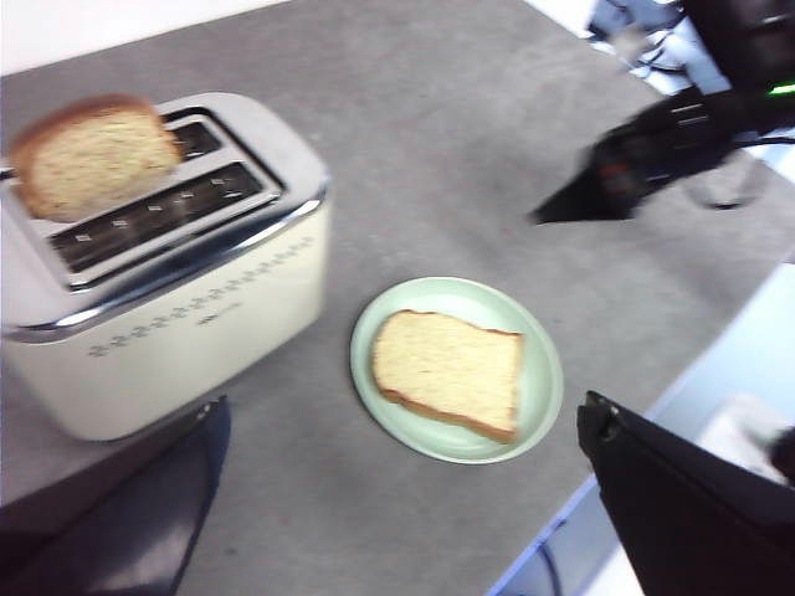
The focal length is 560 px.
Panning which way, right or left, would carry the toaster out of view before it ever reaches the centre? Right.
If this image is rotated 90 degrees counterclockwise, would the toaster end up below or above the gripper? Below.
